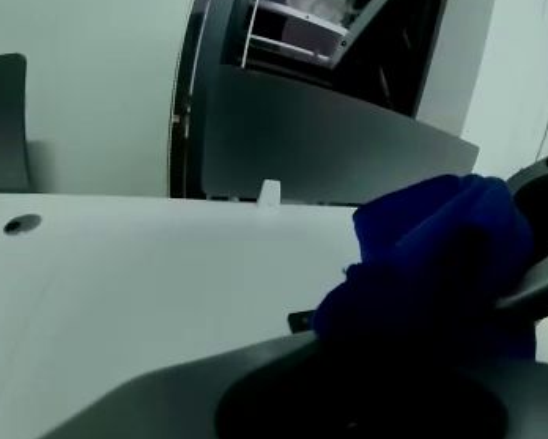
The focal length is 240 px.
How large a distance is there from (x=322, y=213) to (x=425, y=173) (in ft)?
1.135

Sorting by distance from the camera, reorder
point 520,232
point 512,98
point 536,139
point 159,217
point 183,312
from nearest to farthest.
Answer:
point 520,232
point 183,312
point 159,217
point 512,98
point 536,139

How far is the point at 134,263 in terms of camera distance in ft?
1.016

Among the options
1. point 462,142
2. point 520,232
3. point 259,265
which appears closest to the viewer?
point 520,232

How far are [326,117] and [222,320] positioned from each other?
403 millimetres

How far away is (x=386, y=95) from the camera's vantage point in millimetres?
943

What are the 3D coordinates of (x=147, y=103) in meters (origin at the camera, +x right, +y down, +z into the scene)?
(-0.320, -0.271, 0.551)

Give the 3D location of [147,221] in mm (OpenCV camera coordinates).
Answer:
(-214, 3, 408)

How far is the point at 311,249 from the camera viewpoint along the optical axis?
1.267 ft

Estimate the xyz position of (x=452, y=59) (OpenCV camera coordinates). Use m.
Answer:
(0.630, -0.632, 0.620)

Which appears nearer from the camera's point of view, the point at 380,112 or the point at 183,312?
the point at 183,312

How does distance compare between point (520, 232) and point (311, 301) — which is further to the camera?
point (311, 301)

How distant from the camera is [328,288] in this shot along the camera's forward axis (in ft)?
0.986

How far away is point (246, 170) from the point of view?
47.2 centimetres

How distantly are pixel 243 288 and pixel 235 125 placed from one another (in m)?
0.287

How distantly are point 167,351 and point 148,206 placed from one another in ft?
1.038

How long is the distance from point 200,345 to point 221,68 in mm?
399

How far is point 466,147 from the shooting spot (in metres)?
0.564

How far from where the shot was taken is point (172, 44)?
503 mm

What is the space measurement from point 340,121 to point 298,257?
0.976 ft

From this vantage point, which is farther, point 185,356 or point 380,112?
point 380,112

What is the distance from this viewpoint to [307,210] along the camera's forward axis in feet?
1.743

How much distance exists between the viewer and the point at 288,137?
45.8cm
